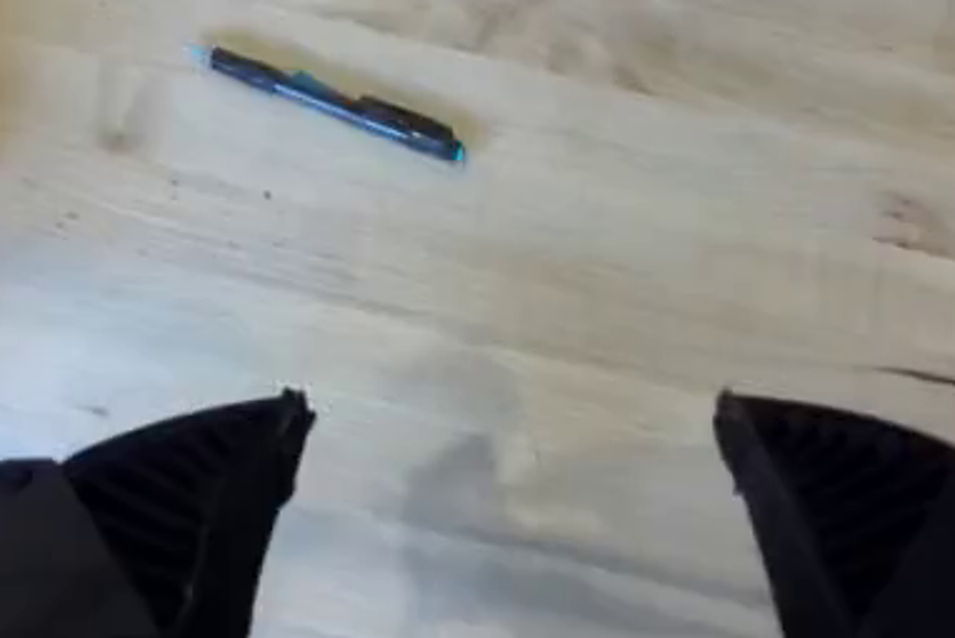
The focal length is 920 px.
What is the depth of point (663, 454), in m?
0.426
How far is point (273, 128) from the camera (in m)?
0.442
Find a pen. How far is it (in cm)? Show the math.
Pixel: (338, 103)
Endpoints: (209, 51), (463, 150)
Span in the image = sqrt((463 - 209)^2 + (150 - 51)^2) = 273 px
Real span ≈ 13.1 cm
Depth = focal length * real span / span in the image = 920 * 13.1 / 273 = 44.1 cm
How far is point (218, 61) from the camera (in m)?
0.439
